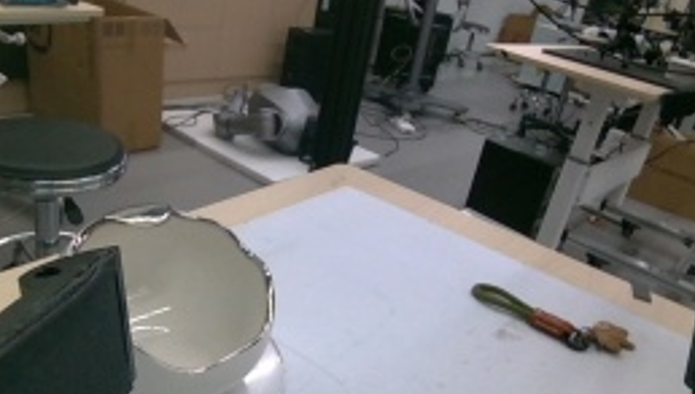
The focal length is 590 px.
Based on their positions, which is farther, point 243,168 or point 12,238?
point 243,168

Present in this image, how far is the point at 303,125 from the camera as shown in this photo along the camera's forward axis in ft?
8.416

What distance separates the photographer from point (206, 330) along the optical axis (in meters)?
0.390

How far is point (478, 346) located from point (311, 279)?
0.552 ft

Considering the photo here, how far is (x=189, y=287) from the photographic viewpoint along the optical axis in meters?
0.403

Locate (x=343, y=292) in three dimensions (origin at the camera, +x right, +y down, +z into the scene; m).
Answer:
(-0.004, 0.091, 0.550)

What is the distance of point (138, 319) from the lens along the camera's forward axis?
0.391 m

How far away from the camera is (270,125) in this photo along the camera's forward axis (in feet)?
8.467

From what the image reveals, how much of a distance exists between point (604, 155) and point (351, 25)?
1353 mm

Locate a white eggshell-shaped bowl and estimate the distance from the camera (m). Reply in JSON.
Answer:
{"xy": [184, 308], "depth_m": 0.399}

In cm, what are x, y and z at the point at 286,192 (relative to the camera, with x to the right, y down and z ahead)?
(-7.8, -0.4, 75.4)

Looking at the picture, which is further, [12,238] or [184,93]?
[184,93]

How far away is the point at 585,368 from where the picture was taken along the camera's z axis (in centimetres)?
51.0

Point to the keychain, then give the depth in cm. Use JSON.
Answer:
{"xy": [550, 317], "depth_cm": 56.0}

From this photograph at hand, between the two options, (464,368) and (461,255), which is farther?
(461,255)

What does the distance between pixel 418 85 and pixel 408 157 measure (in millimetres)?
1126

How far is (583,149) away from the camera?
85.61 inches

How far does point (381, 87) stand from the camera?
3922mm

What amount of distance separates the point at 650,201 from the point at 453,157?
1.027 metres
